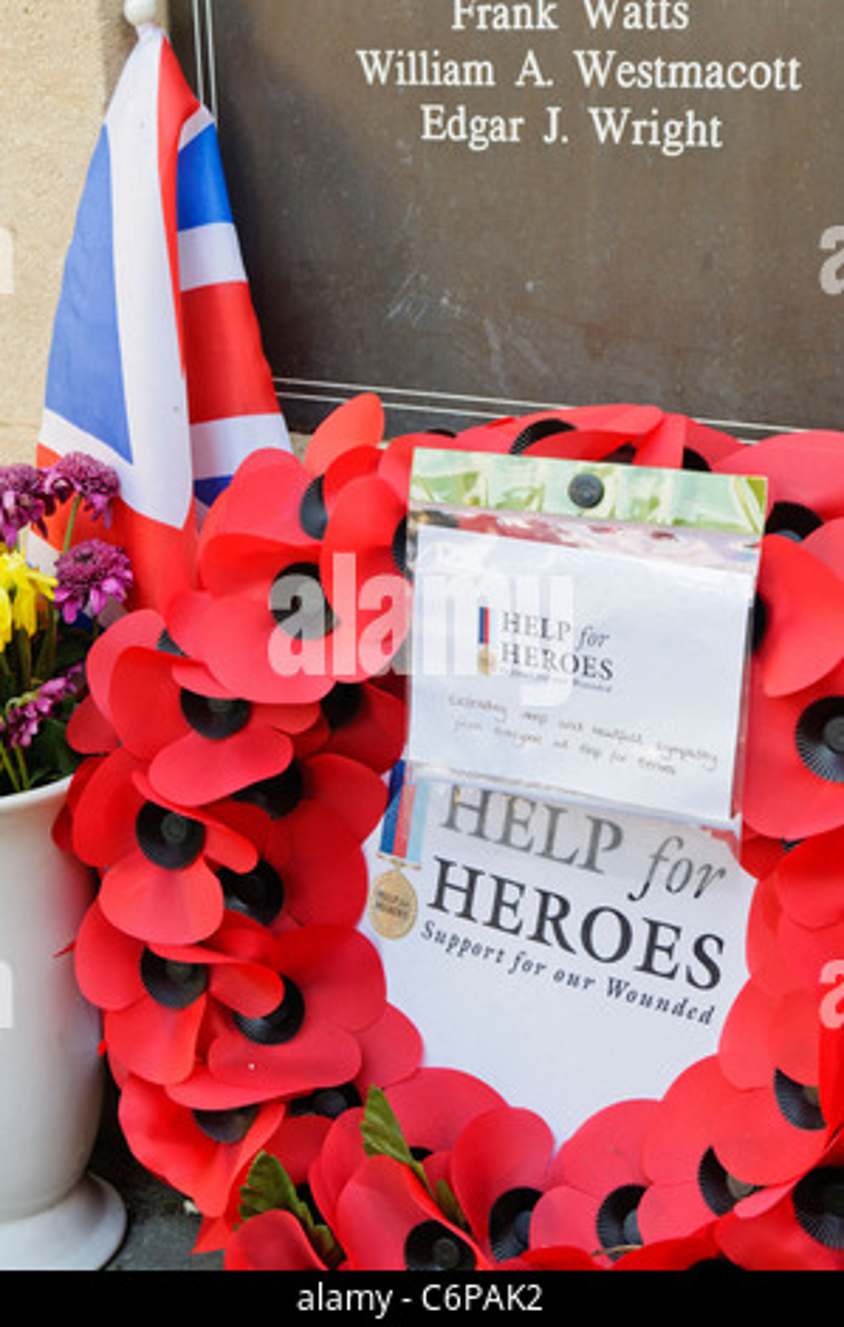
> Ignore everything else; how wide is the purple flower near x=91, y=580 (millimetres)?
37 millimetres
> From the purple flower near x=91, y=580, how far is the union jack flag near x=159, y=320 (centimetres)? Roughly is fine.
13 centimetres
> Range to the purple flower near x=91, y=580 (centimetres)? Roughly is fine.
107 centimetres
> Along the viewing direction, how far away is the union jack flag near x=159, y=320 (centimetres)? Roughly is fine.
110 centimetres
